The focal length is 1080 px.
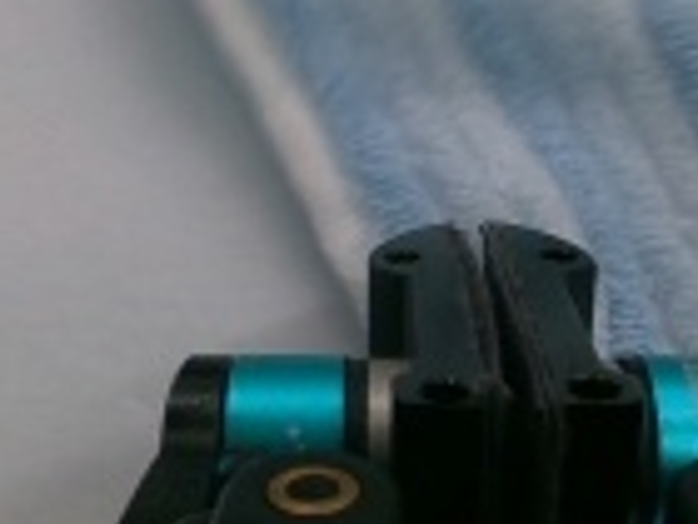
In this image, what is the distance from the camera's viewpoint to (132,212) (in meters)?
0.124

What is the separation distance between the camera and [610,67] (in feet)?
0.408

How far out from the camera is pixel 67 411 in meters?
0.110

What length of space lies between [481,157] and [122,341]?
43mm

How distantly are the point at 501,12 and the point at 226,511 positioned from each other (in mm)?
81

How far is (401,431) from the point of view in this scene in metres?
0.076

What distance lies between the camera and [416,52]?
128 mm

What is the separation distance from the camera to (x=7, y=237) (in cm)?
12.1

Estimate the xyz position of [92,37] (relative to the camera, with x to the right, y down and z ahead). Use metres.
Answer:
(-0.033, -0.029, 0.138)

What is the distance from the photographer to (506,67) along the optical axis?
0.413ft

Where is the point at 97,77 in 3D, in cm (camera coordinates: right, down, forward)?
(-3.1, -2.3, 13.4)

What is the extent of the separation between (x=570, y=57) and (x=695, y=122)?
0.017 metres

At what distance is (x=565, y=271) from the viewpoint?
90 millimetres

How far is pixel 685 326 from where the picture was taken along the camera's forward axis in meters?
0.101

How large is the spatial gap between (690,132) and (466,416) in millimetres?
57

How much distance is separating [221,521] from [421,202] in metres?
0.050

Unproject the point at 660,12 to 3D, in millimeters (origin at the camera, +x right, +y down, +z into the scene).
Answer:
(37, -29, 127)
